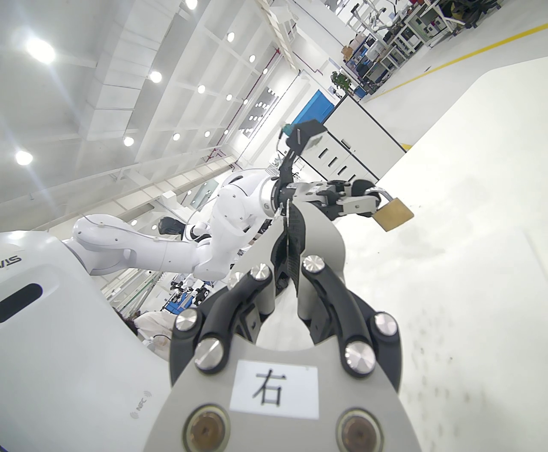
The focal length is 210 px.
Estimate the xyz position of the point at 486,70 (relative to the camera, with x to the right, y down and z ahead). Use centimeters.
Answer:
(204.1, -140.8, 178.9)

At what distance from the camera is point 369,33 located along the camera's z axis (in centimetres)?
489.3

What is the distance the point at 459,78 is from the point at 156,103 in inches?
190.82

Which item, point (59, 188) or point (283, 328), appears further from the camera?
point (59, 188)

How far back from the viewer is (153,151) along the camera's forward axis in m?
4.862

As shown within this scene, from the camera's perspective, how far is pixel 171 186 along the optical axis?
18.796 ft

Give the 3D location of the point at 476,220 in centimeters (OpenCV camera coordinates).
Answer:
(25.8, 0.8, 25.1)

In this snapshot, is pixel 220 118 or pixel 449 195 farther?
pixel 220 118

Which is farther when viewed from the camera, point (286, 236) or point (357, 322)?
point (286, 236)

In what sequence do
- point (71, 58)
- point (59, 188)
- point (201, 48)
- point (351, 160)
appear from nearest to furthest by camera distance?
point (351, 160) → point (71, 58) → point (59, 188) → point (201, 48)

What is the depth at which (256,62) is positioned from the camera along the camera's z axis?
596.1 centimetres

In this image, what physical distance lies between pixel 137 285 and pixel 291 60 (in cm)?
753.8

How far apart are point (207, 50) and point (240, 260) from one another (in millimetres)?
5513

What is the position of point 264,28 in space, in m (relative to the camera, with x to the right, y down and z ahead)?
(-0.329, -4.905, 5.153)

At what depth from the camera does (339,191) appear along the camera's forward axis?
1.049 feet

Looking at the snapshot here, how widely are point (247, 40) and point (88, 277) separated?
254.97 inches

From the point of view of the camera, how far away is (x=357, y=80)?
5.561 meters

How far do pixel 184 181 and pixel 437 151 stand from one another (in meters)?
6.457

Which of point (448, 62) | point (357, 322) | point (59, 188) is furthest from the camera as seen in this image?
point (59, 188)

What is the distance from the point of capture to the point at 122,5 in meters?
2.433

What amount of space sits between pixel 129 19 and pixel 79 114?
1.670 metres

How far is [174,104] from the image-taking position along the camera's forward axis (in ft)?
14.349

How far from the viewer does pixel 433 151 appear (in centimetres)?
43.2
